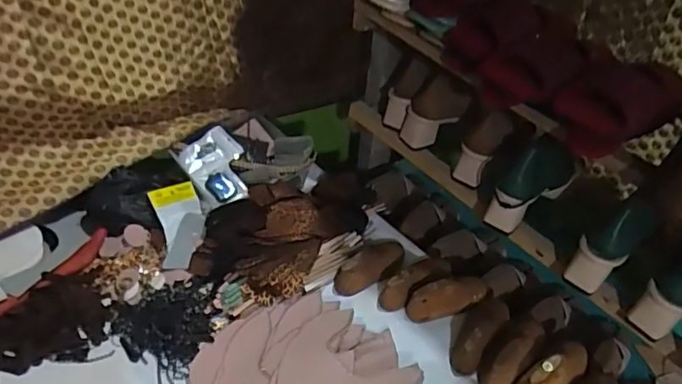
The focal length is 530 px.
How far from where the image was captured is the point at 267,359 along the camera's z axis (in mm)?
695

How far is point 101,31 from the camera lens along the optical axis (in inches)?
32.97

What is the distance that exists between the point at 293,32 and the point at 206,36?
18.5 cm

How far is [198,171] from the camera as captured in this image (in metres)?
0.918

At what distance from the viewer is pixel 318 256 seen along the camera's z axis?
32.70 inches

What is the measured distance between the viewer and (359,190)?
1017mm

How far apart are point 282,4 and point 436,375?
0.707 meters

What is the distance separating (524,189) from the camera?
2.412ft

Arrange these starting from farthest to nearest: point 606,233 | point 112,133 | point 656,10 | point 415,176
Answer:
point 415,176 > point 112,133 > point 656,10 > point 606,233

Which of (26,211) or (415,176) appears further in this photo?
(415,176)

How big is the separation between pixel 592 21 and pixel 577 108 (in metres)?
0.455

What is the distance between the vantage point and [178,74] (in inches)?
37.60

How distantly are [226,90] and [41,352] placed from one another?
0.581 meters

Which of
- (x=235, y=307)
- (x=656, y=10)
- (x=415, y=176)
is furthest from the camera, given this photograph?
(x=415, y=176)

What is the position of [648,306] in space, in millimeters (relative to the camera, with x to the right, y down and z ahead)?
(383, 143, 666)

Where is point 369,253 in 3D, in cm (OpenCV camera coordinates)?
(4.4, 9.5, 83.1)

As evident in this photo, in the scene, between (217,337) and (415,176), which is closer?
(217,337)

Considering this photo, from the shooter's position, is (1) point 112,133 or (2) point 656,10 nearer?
(2) point 656,10

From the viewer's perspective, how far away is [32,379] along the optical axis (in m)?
0.672

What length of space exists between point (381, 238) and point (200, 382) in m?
0.368

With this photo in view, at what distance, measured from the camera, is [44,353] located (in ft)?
2.275

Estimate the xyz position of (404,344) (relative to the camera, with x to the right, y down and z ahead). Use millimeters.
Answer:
(90, 217, 759)

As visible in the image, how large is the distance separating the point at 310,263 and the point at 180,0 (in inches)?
19.18
